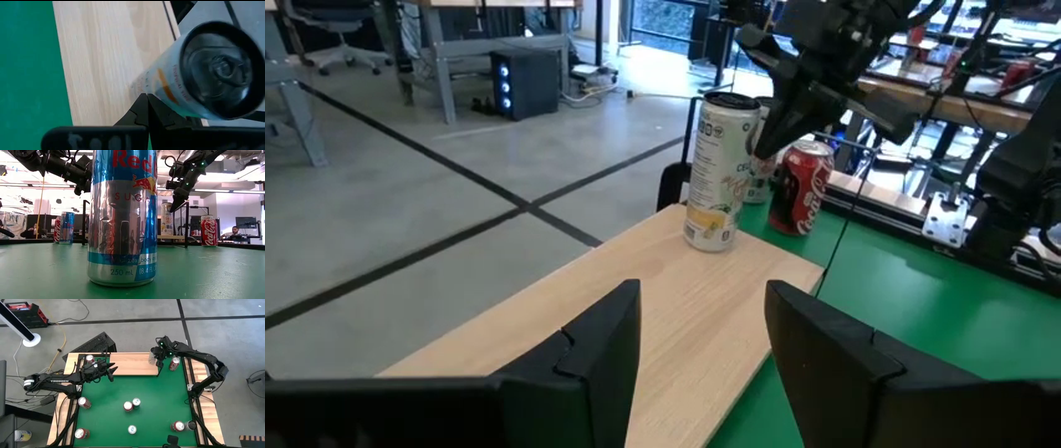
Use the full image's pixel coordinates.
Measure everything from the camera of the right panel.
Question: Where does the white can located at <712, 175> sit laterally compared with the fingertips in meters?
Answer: right: 0.035

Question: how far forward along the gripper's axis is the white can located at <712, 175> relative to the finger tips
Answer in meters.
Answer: 0.311

